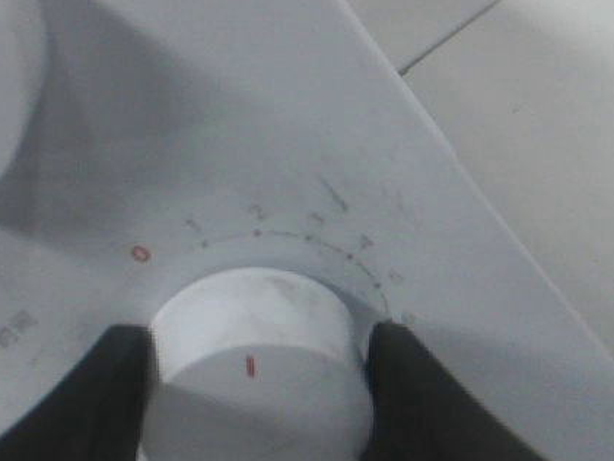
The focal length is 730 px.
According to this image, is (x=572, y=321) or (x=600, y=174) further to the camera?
(x=600, y=174)

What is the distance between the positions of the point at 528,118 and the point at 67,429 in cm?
24.3

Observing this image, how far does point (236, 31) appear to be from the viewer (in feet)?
0.33

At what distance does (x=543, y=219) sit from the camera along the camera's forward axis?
25.4 centimetres

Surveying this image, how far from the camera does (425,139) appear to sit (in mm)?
114

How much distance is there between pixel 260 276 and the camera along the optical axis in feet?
0.38

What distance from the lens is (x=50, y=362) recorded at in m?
0.12

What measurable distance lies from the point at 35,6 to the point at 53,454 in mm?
54

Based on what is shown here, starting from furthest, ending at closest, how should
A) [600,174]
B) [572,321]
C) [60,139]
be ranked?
[600,174] → [572,321] → [60,139]

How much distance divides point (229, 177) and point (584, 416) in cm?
9.0

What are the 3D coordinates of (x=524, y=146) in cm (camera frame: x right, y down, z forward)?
(8.1, -3.2, 28.2)

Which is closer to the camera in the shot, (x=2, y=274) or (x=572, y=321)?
(x=2, y=274)

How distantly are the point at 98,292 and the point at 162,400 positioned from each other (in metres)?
0.02

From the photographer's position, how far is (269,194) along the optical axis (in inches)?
4.43

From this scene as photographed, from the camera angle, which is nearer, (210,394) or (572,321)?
(210,394)

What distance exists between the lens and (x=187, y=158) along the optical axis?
4.21 inches

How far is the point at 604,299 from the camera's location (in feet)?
0.72

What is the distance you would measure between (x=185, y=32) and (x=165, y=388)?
0.05 meters

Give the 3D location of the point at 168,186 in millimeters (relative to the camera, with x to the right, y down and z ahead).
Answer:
(-21, -7, 109)

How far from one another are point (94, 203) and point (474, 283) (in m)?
0.07

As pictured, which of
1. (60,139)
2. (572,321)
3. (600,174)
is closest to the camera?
(60,139)

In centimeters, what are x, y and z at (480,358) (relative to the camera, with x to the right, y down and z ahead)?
(3.1, 2.3, 13.8)

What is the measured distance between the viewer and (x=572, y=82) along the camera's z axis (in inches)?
11.24
